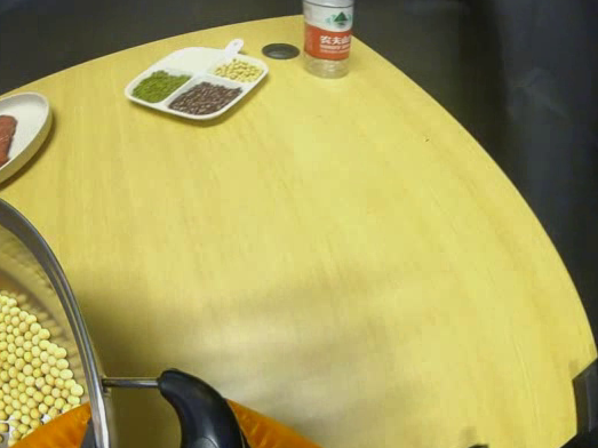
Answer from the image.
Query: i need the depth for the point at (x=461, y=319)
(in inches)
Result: 11.0 in.
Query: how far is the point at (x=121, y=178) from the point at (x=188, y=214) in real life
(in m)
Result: 0.097 m.
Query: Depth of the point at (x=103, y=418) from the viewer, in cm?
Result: 8.3 cm.
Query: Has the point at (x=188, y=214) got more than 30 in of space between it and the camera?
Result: Nope.
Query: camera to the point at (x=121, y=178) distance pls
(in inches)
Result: 13.8 in.
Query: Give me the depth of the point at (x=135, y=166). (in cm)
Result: 36.1 cm.
